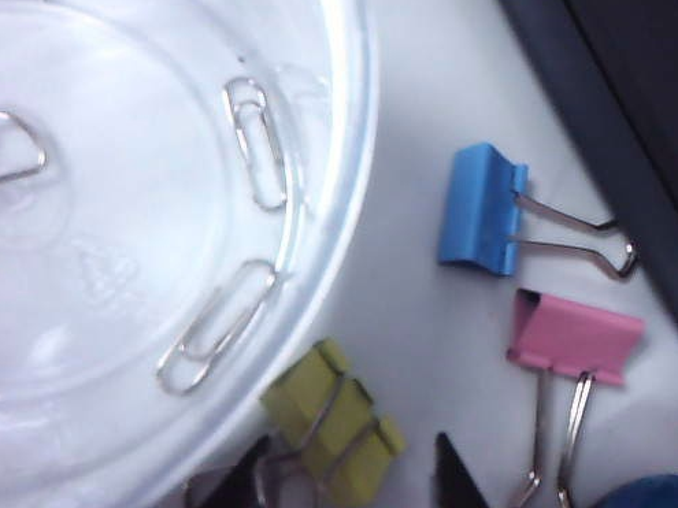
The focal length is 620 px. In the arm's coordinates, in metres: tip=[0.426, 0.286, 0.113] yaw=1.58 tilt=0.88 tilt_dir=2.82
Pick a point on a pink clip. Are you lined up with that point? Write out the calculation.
Pink clip: pixel (575, 341)
Where the gripper would land, going straight down: (334, 432)
Error right in the image ~ 0.051 m
Error up in the image ~ 0.018 m
Image right, in the arm's axes = (cos(yaw), sin(yaw)) = (cos(1.58), sin(1.58)) = (-0.009, 1.000)
Image up, in the arm's axes = (-sin(yaw), cos(yaw)) = (-1.000, -0.009)
Move = error right * image right + error up * image up = 0.051 * (-0.009, 1.000) + 0.018 * (-1.000, -0.009) = (-0.018, 0.051) m
Goal = tip + move = (0.426, 0.286) + (-0.018, 0.051) = (0.408, 0.337) m
Length of the move = sqrt((-0.018)**2 + 0.051**2) = 0.054 m
Lined up (within 0.02 m)? 0.054 >= 0.02, so no
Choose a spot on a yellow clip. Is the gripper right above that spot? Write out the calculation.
Yellow clip: pixel (332, 423)
Where the gripper would land, going straight down: (334, 432)
Error right in the image ~ 0.000 m
Error up in the image ~ 0.001 m
Image right, in the arm's axes = (cos(yaw), sin(yaw)) = (cos(1.58), sin(1.58)) = (-0.009, 1.000)
Image up, in the arm's axes = (-sin(yaw), cos(yaw)) = (-1.000, -0.009)
Move = error right * image right + error up * image up = 0.000 * (-0.009, 1.000) + 0.001 * (-1.000, -0.009) = (-0.001, 0.000) m
Goal = tip + move = (0.426, 0.286) + (-0.001, 0.000) = (0.425, 0.286) m
Length of the move = sqrt((-0.001)**2 + 0.000**2) = 0.001 m
Lined up (within 0.02 m)? 0.001 < 0.02, so yes
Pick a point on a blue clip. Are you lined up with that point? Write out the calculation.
Blue clip: pixel (482, 225)
Where the gripper would land, going straight down: (334, 432)
Error right in the image ~ 0.028 m
Error up in the image ~ 0.040 m
Image right, in the arm's axes = (cos(yaw), sin(yaw)) = (cos(1.58), sin(1.58)) = (-0.009, 1.000)
Image up, in the arm's axes = (-sin(yaw), cos(yaw)) = (-1.000, -0.009)
Move = error right * image right + error up * image up = 0.028 * (-0.009, 1.000) + 0.040 * (-1.000, -0.009) = (-0.040, 0.028) m
Goal = tip + move = (0.426, 0.286) + (-0.040, 0.028) = (0.386, 0.314) m
Length of the move = sqrt((-0.040)**2 + 0.028**2) = 0.049 m
Lined up (within 0.02 m)? 0.049 >= 0.02, so no
